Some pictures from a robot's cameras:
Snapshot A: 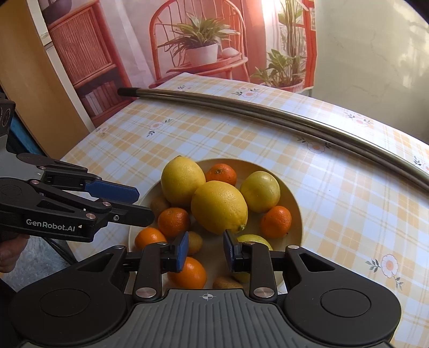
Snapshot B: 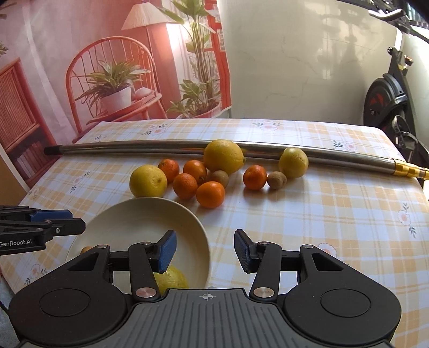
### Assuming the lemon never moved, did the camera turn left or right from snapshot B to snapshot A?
Left

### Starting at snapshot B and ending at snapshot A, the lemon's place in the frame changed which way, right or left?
Right

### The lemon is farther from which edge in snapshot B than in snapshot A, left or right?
Right

